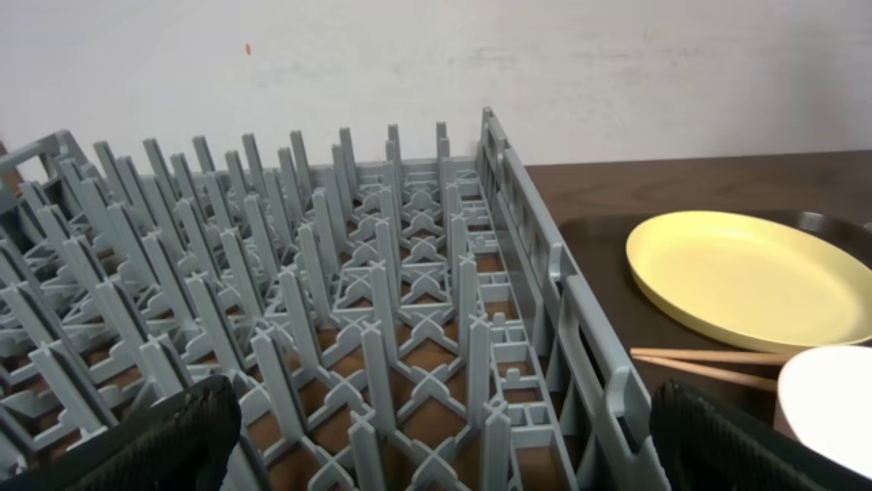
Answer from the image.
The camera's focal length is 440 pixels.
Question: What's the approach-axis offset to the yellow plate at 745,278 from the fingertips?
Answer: Close to 256 millimetres.

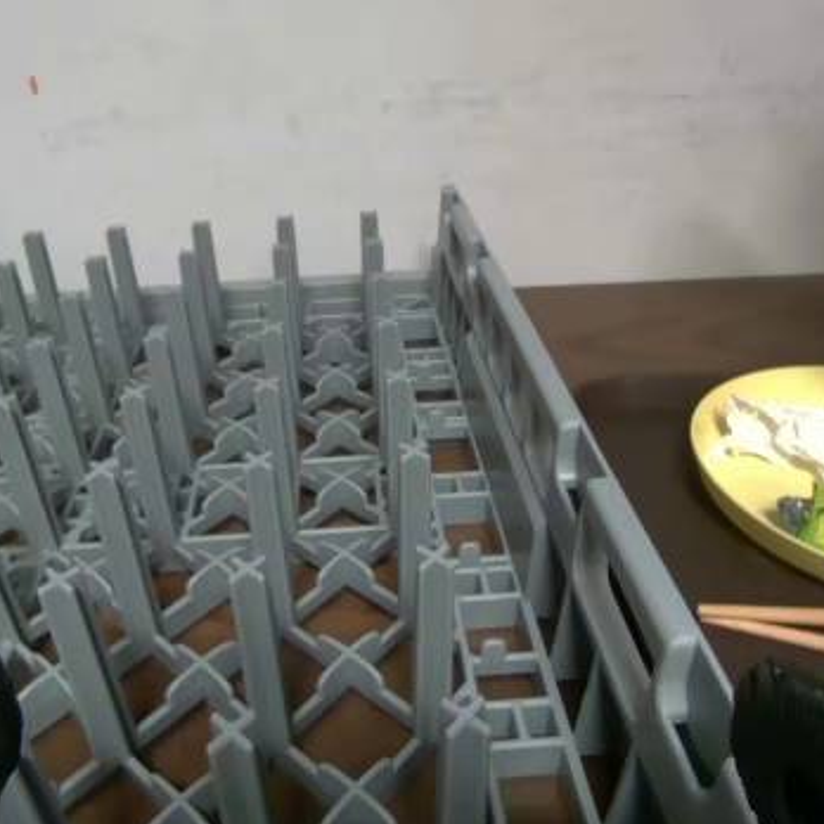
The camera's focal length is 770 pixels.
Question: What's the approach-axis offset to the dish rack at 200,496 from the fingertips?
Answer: Close to 252 millimetres.

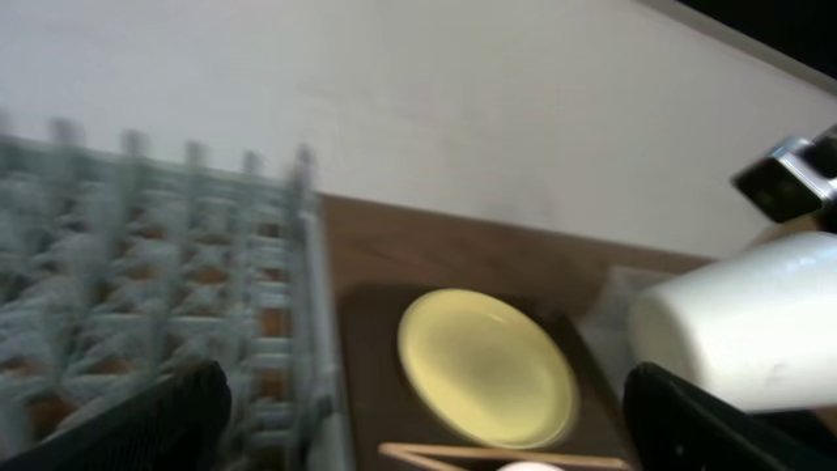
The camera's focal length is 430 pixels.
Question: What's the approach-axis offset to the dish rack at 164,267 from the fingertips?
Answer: Close to 254 millimetres.

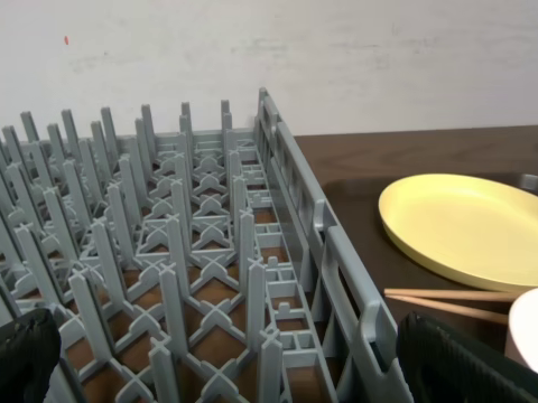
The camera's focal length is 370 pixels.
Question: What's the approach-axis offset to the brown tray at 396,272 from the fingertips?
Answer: Close to 197 millimetres.

